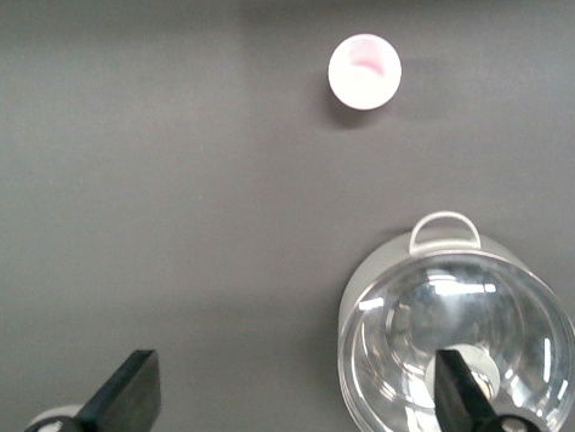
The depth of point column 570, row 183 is 21.6 in.
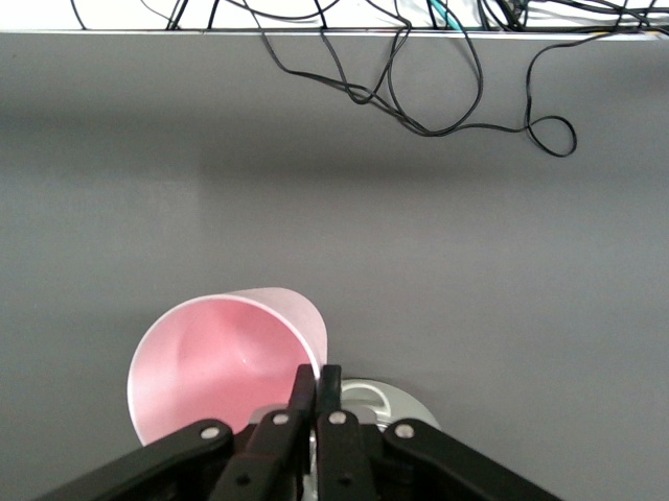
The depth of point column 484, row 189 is 21.9 in.
